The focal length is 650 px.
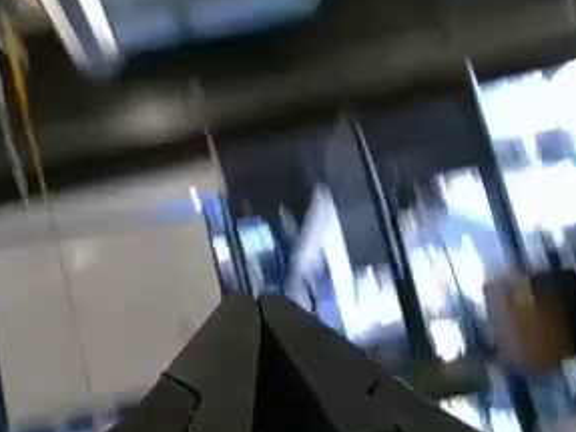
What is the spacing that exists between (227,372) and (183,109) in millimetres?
3697

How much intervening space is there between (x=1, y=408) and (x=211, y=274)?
4.007ft

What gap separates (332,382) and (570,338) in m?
2.72

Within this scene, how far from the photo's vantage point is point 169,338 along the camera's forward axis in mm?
3157

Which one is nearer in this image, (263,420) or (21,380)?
(263,420)

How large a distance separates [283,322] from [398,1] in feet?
13.30

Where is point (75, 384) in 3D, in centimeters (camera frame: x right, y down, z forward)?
(-104.6, 82.9, 308.4)

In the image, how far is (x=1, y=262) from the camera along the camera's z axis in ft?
10.45

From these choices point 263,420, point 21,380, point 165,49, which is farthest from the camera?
point 165,49

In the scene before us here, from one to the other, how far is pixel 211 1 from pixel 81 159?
115.2 centimetres

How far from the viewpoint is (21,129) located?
3566 millimetres

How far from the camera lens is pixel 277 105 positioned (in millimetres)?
3705

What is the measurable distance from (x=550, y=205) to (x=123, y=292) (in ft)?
7.37

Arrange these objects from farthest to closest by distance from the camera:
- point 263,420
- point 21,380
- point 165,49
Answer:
point 165,49
point 21,380
point 263,420

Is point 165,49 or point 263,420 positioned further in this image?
point 165,49

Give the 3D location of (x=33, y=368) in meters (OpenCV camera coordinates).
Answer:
(-1.262, 0.756, 3.078)

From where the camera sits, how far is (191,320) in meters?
3.19

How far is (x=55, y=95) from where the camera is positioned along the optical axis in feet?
11.97

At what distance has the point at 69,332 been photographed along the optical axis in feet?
10.26

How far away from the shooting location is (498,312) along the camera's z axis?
8.577ft

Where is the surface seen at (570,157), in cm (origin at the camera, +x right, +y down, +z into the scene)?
(146.2, -30.7, 364.0)

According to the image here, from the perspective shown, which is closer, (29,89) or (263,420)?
(263,420)

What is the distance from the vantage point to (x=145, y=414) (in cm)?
6.4
